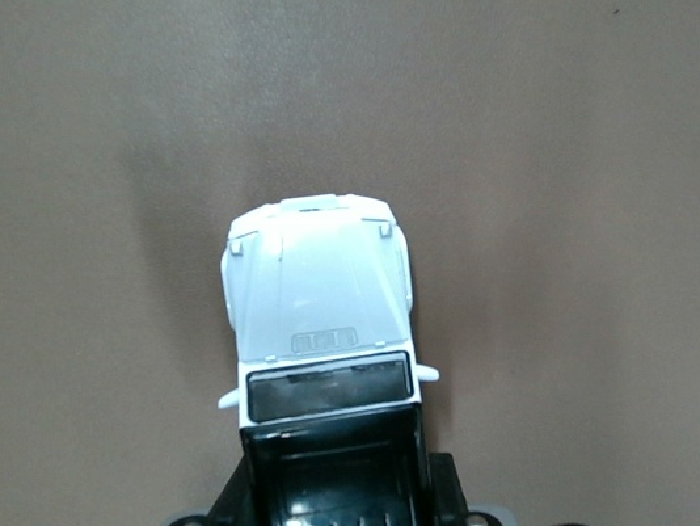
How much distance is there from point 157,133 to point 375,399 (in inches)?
4.10

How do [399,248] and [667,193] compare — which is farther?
[667,193]

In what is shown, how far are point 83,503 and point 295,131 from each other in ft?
0.469

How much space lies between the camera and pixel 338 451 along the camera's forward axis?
12.1cm

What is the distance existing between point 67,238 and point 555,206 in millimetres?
155

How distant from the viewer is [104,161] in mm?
161

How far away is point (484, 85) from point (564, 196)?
44 millimetres

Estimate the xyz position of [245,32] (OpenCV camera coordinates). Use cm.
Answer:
(-3.1, -6.9, 15.7)

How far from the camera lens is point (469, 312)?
0.167 metres

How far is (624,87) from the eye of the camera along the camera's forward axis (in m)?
0.159

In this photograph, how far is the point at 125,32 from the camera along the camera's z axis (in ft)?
0.514

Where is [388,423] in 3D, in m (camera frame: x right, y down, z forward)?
(0.009, 0.039, 0.121)

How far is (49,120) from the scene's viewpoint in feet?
0.522

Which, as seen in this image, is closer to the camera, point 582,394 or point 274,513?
point 274,513

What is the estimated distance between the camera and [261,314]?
0.130 meters

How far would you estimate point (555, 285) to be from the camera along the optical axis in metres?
0.166

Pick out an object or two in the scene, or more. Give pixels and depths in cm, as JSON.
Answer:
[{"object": "jeep", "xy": [323, 315], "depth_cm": 13.0}]
